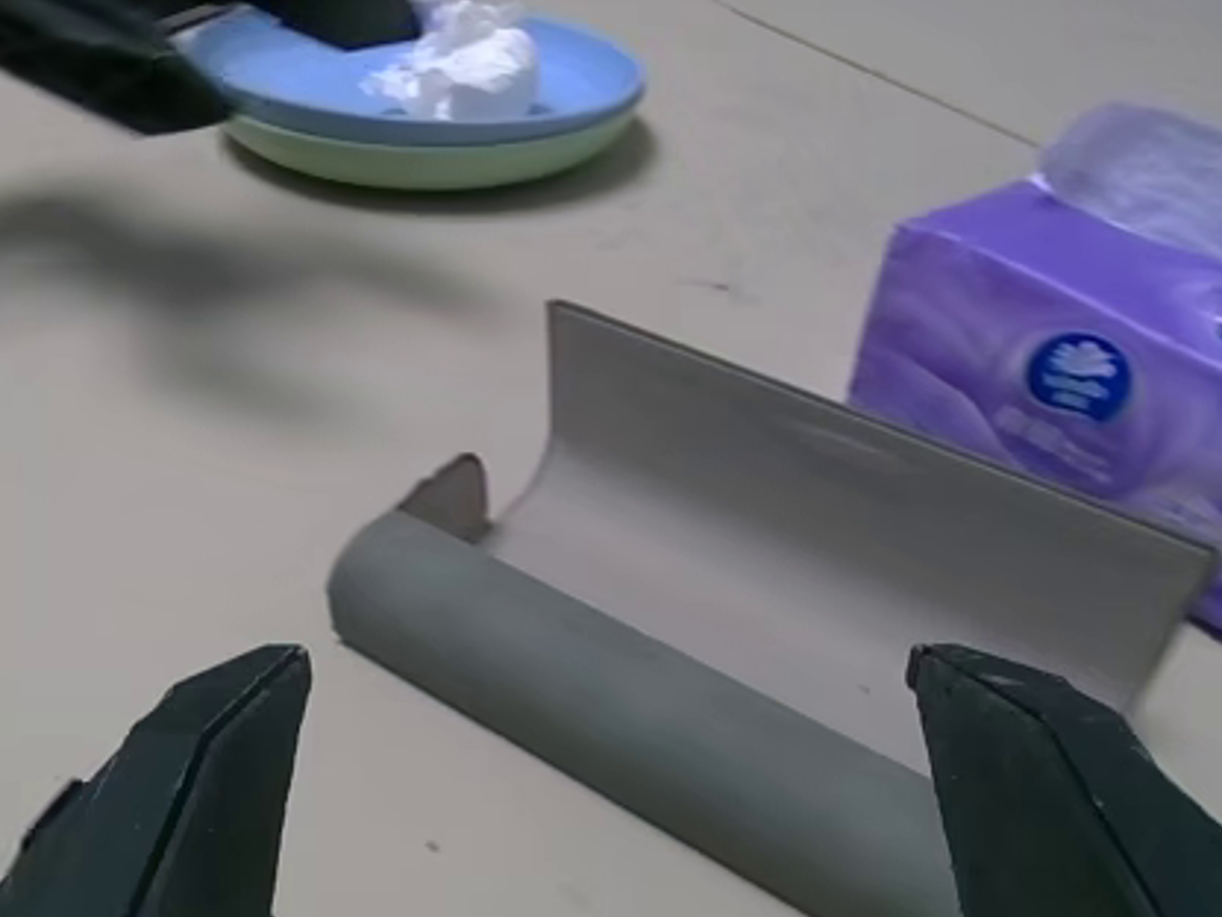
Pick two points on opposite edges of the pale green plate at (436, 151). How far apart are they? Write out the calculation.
True size ≈ 13.5 cm
Endpoints: (257, 153), (600, 150)
Apparent size = sqrt((600 - 257)^2 + (153 - 150)^2) = 343 px
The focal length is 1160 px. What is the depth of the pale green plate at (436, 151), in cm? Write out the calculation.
Depth = focal length * true size / apparent size = 1160 * 13.5 / 343 = 45.7 cm
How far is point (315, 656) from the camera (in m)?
0.26
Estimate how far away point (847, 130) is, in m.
0.55
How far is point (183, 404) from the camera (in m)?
0.33
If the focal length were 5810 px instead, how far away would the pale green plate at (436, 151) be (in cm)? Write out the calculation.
Depth = focal length * true size / apparent size = 5810 * 13.5 / 343 = 228.7 cm
